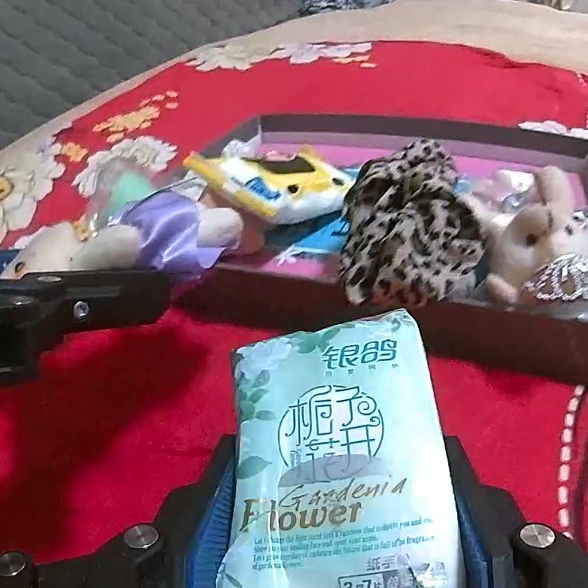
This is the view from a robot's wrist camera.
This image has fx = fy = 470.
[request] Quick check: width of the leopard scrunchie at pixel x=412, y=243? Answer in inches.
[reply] 2.2
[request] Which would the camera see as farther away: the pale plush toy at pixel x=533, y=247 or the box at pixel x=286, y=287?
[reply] box
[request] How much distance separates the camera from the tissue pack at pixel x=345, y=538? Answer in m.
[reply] 0.085
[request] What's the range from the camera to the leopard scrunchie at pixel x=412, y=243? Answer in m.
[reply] 0.175
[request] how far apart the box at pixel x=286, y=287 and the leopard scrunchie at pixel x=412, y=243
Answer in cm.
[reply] 6.3
